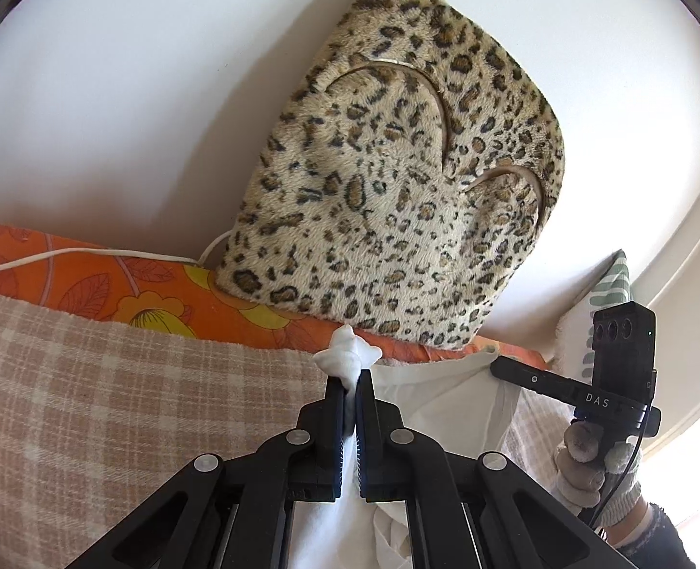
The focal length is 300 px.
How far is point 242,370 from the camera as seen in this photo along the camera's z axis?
0.683ft

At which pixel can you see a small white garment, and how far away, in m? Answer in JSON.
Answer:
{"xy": [447, 406], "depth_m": 0.184}

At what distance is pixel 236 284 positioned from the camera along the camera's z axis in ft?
0.818

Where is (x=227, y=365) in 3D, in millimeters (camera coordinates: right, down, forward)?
(-92, 60, 204)

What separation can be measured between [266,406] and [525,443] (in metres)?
0.379

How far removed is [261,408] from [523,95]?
1.283 ft

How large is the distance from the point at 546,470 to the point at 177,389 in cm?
50.1

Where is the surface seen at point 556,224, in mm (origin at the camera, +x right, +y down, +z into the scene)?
(395, -122, 462)

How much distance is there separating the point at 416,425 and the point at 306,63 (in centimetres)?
31.0

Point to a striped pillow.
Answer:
(606, 295)

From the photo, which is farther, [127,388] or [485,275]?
[485,275]

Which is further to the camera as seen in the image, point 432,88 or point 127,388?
point 432,88

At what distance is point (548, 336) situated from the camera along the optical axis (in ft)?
2.595

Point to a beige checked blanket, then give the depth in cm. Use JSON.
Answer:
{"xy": [128, 406], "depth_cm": 13.7}

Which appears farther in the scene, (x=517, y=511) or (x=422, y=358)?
(x=422, y=358)

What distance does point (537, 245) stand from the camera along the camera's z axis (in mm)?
492

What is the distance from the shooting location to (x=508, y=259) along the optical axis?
35.0cm

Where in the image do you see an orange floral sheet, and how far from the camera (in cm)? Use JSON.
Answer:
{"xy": [128, 285], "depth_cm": 19.7}

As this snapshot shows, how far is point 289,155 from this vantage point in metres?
0.221

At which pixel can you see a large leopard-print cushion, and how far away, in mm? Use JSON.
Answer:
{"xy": [399, 183], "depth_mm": 264}

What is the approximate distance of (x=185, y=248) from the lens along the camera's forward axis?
316 mm

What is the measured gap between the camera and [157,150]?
23.2cm

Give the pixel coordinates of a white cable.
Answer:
[66, 250]
